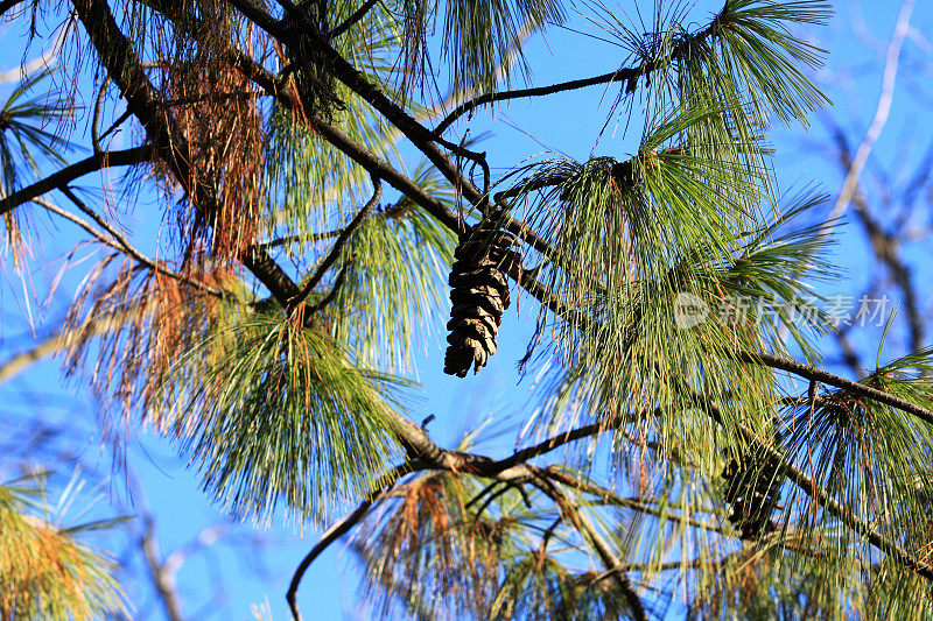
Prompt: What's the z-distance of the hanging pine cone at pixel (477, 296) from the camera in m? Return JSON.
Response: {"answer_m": 1.35}

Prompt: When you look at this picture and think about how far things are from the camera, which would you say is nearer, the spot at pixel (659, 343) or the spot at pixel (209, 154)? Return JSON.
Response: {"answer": "spot at pixel (659, 343)"}

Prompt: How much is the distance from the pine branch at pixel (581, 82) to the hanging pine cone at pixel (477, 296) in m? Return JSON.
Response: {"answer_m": 0.24}

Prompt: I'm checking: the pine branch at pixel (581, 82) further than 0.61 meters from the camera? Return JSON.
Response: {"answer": true}

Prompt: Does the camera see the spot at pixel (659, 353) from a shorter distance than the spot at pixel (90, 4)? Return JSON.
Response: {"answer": true}

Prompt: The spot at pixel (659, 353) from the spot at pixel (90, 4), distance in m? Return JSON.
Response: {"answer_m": 0.73}

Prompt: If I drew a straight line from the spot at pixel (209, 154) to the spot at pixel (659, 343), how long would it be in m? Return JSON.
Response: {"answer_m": 0.59}

